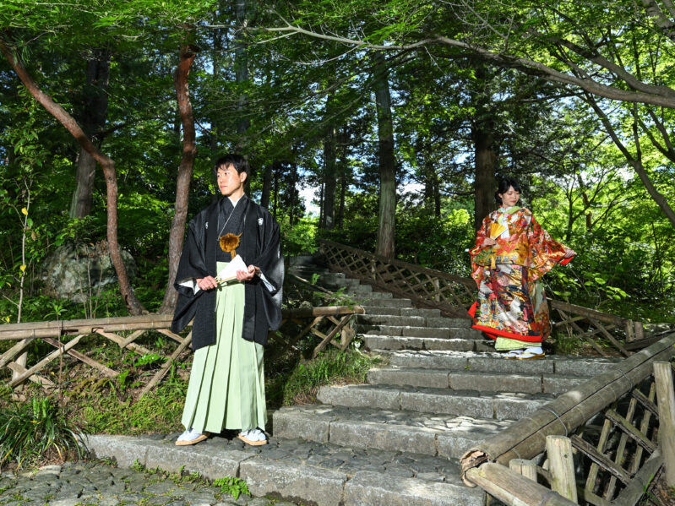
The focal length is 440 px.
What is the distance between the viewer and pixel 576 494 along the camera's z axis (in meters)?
1.98

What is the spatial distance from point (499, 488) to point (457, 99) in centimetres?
1086

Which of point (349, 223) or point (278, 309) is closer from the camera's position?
point (278, 309)

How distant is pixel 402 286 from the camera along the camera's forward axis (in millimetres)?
10043

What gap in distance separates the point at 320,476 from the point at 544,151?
12582 millimetres

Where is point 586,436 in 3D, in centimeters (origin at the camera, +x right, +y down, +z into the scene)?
(199, 147, 353)

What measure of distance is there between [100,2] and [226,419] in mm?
3869

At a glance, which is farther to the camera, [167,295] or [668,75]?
[668,75]

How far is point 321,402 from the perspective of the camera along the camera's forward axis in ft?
14.9

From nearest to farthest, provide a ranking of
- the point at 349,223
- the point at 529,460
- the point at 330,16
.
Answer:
the point at 529,460 < the point at 330,16 < the point at 349,223

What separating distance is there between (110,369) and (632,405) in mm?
4401

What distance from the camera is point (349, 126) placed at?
65.4 feet

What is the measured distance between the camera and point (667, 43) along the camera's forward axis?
9449mm

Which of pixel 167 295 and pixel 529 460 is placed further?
pixel 167 295

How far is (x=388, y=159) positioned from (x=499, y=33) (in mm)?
5920

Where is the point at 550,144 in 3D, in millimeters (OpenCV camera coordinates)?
(6161, -3129, 12788)

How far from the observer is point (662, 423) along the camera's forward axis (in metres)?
3.39

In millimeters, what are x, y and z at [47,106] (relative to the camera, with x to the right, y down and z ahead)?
(-3142, -1594, 4806)

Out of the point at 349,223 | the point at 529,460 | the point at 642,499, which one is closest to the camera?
the point at 529,460

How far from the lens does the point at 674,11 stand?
471 centimetres

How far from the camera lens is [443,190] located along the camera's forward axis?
54.1ft

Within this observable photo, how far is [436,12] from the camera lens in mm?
5903

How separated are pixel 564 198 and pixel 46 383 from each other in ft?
55.7
